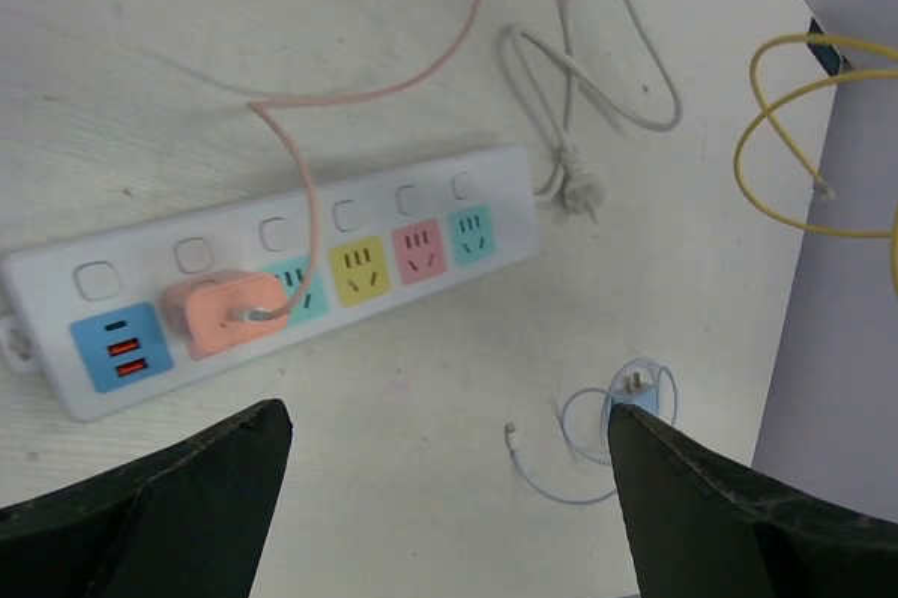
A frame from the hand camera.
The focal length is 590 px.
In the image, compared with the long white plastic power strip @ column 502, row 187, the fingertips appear lower.
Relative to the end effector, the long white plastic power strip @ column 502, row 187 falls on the right.
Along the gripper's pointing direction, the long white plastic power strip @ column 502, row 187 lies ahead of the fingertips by 25 cm.
